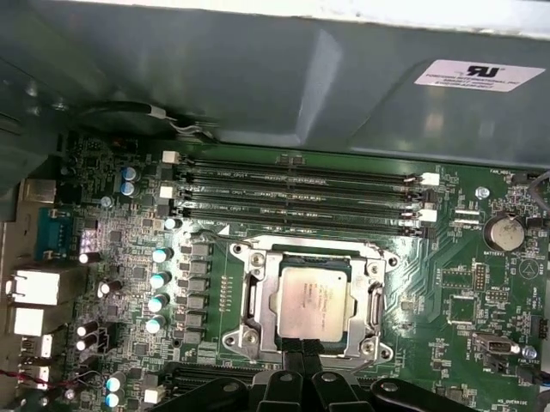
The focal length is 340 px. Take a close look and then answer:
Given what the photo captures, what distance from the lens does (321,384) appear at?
0.10m

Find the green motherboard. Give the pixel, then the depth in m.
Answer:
(447, 284), 0.206 m

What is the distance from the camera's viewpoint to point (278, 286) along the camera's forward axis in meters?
0.20

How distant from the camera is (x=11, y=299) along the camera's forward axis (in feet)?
0.57

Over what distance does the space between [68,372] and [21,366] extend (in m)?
0.03

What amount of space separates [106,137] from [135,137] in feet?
0.06

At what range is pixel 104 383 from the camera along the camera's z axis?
20.3 centimetres

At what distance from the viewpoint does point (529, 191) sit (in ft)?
0.64

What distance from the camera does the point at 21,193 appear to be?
17.9cm

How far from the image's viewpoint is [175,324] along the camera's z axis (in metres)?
0.20

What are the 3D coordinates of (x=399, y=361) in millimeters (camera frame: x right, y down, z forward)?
(75, 92, 204)

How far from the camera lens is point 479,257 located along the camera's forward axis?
20.6 centimetres

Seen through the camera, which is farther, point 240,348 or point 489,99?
point 240,348

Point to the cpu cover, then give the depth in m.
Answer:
(259, 296), 0.198 m

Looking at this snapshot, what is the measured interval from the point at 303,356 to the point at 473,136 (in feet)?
0.41

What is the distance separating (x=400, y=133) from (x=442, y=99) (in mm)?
45

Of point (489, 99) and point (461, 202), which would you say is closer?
point (489, 99)

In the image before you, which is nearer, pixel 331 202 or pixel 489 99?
pixel 489 99

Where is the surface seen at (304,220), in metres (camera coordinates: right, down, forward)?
(0.018, 0.006, 0.205)
